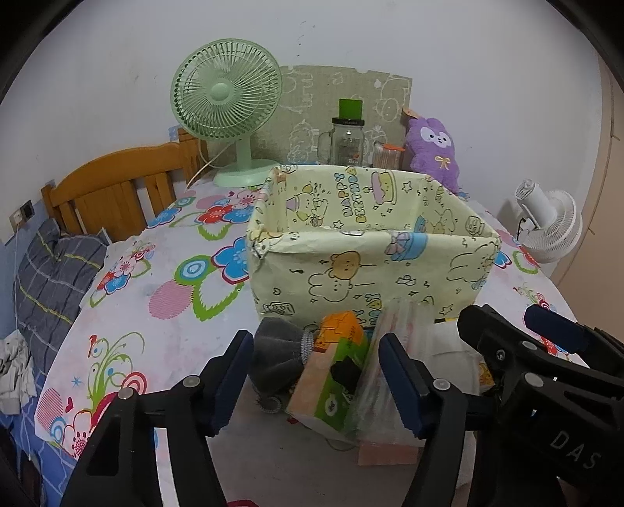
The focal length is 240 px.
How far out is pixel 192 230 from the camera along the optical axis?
1.106ft

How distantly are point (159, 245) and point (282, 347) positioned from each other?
27.9 cm

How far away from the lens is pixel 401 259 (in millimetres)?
152

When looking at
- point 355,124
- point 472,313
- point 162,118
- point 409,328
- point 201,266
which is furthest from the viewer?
point 162,118

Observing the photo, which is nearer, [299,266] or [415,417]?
[415,417]

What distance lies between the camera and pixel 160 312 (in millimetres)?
213

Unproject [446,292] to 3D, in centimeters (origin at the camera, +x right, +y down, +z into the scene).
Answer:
(10.8, 1.6, 17.5)

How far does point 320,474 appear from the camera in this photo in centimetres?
11.4

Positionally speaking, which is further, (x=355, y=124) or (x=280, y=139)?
(x=280, y=139)

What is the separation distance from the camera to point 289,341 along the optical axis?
15.5 centimetres

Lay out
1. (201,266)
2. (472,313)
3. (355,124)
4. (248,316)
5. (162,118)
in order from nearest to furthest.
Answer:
(472,313) < (248,316) < (201,266) < (355,124) < (162,118)

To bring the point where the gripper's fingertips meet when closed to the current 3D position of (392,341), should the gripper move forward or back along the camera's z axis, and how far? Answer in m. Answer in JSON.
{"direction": "back", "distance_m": 0.023}

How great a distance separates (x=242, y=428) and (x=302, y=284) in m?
0.112

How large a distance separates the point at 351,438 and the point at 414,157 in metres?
0.595

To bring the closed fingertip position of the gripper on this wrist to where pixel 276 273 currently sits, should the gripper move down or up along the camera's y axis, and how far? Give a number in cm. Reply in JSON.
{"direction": "up", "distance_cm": 3.4}

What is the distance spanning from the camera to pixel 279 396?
15.5cm

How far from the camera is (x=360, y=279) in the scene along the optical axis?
160 mm

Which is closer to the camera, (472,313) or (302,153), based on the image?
(472,313)

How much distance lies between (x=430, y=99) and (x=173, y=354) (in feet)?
2.540

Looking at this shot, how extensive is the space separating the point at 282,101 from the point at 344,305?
58.7 cm

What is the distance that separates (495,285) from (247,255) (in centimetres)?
30.2

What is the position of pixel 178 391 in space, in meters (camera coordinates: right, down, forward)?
(-0.045, 0.039, 0.063)

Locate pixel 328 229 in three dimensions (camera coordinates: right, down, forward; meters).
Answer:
(0.018, -0.054, 0.297)

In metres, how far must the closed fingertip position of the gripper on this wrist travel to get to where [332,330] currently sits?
0.014

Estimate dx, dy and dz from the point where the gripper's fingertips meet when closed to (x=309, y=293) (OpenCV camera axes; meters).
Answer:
(-0.003, -0.021, 0.031)

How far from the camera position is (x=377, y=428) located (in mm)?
102

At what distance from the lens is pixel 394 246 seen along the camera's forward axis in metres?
0.143
